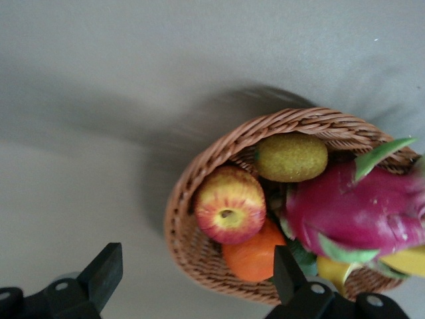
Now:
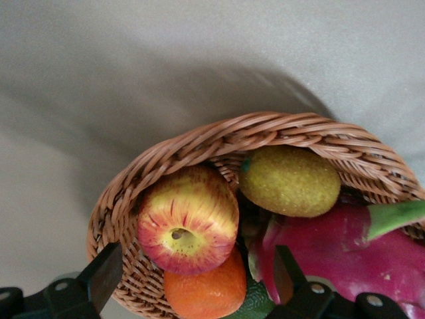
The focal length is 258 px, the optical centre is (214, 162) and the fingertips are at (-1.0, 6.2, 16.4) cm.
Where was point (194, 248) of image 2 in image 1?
[238, 221]
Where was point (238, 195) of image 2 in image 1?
[259, 179]
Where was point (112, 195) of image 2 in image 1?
[176, 199]
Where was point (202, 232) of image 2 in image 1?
[240, 208]
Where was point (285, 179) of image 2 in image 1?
[284, 156]
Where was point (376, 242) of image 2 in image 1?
[362, 181]
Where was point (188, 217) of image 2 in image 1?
[228, 200]
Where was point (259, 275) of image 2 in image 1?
[293, 233]
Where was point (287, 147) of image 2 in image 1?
[280, 135]
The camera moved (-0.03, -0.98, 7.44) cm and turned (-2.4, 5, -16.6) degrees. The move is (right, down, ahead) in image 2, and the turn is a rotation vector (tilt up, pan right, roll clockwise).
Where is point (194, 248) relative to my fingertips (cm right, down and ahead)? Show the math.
Same point in image 1: (238, 221)
Lens distortion: small
Corrected for the turn = (238, 221) rotated by (2.4, -5, 16.6) degrees = (200, 211)
Parallax in y = 211 - 248 = -37 px
Pixels from centre = 211 - 162 = 49 px
Depth = (focal length · move down - pixels from centre · move ahead) / parallax = (258 · (-0.98) - 49 · 7.44) / (-37) = (-252.84 - 364.56) / (-37) = -617.4 / (-37) = 16.7 cm
Right of the camera = (x - centre x) · depth / focal length = (194 - 214) · 16.7 / 258 = -1.3 cm
Down from the camera = (y - centre y) · depth / focal length = (248 - 162) · 16.7 / 258 = 5.6 cm
From the fingertips = (right, down, depth) - fingertips = (-1.3, 5.6, 16.7) - (-1.0, 6.2, 16.4) = (-0.3, -0.6, 0.3) cm
Is that point where the fingertips would close? yes
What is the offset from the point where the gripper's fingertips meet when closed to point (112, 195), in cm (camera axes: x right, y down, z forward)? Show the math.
Same point in image 1: (176, 199)
Lens distortion: small
Corrected for the turn = (176, 199) rotated by (2.4, -5, 16.6) degrees = (146, 173)
Parallax in x = 146 - 112 = 34 px
Pixels from centre = 146 - 214 = -68 px
Depth = (focal length · move right - pixels from centre · move ahead) / parallax = (258 · (-0.03) - (-68) · 7.44) / 34 = (-7.74 - (-505.92)) / 34 = 498.18 / 34 = 14.7 cm
Right of the camera = (x - centre x) · depth / focal length = (112 - 214) · 14.7 / 258 = -5.8 cm
Down from the camera = (y - centre y) · depth / focal length = (195 - 162) · 14.7 / 258 = 1.9 cm
From the fingertips = (right, down, depth) - fingertips = (-5.8, 1.9, 14.7) - (-1.0, 6.2, 16.4) = (-4.8, -4.3, -1.7) cm
Is that point where the fingertips would close? no
